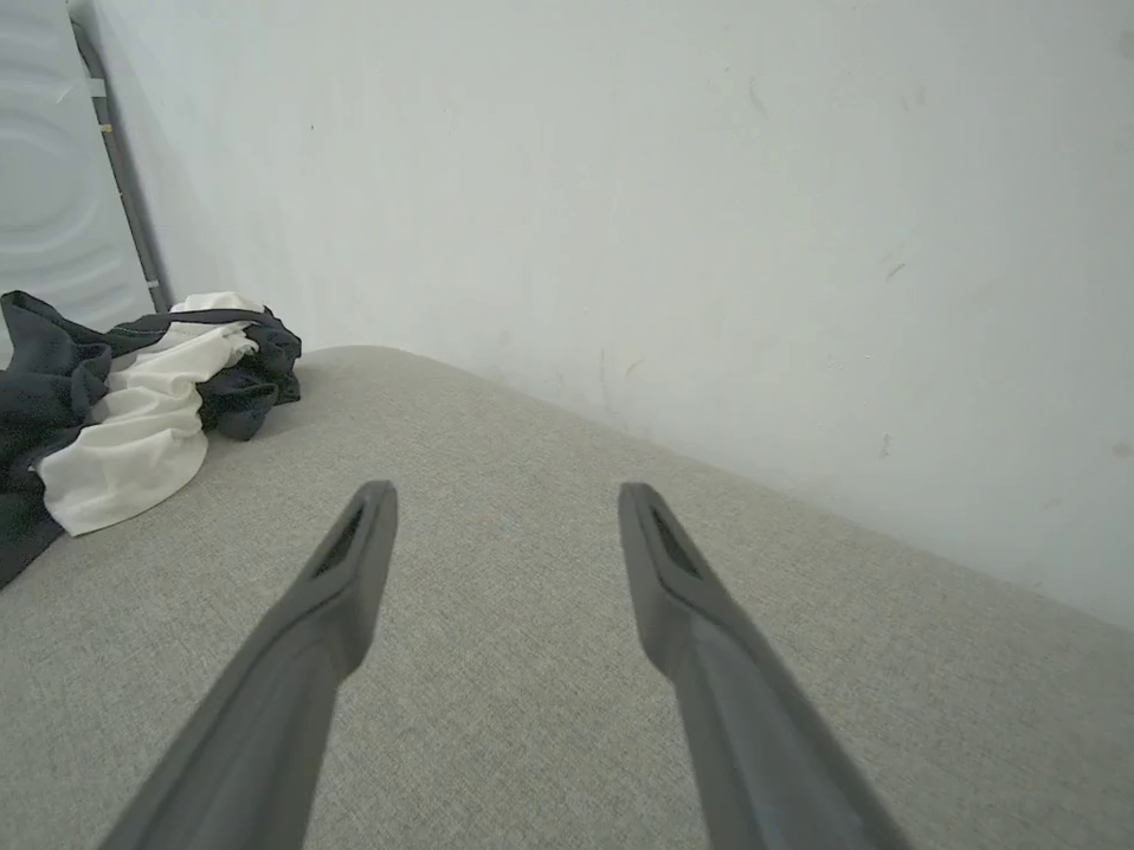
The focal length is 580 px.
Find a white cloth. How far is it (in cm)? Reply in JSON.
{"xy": [121, 469], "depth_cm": 32.9}
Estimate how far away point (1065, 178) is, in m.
0.300
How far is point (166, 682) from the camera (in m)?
0.233
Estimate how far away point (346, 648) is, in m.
0.082
